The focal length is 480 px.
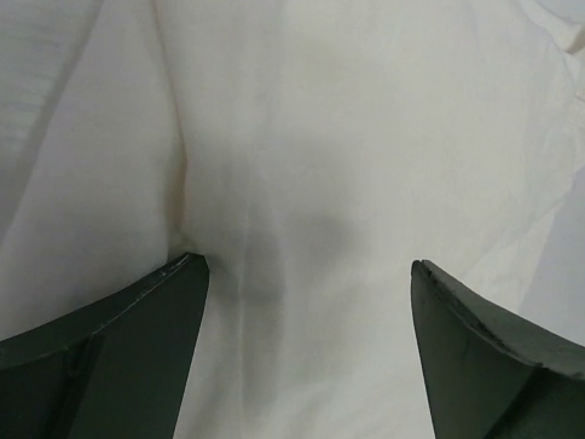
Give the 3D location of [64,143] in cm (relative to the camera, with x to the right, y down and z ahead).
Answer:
(-6.1, -2.0, 13.0)

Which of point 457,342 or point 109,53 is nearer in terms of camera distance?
point 457,342

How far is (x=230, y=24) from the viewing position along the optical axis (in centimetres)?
14.7

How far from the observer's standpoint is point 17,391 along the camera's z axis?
0.207ft

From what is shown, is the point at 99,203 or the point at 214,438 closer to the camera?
the point at 99,203

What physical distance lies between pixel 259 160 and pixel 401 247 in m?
0.087

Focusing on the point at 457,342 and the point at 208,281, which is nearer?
the point at 457,342

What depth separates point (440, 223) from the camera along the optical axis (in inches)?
8.85

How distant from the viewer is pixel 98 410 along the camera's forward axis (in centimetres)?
8.4

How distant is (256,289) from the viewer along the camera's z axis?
172mm

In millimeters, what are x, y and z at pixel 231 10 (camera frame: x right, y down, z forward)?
(-19, -64, 146)

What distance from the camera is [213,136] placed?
0.149m

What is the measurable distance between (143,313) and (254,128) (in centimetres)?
7.6

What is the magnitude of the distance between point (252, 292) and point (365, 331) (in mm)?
67

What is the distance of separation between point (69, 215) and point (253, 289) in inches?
2.58

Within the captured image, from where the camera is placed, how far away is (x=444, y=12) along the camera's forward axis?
0.196m

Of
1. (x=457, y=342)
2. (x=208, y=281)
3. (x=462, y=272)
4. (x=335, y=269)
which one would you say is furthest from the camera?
(x=462, y=272)

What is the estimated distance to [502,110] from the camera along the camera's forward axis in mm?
233

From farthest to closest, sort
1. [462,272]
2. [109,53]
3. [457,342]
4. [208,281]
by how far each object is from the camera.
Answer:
[462,272], [208,281], [109,53], [457,342]

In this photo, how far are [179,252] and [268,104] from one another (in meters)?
0.057

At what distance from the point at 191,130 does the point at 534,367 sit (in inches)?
4.48

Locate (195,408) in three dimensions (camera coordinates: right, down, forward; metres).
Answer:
(-0.034, 0.065, 0.168)

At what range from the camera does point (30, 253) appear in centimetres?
13.1
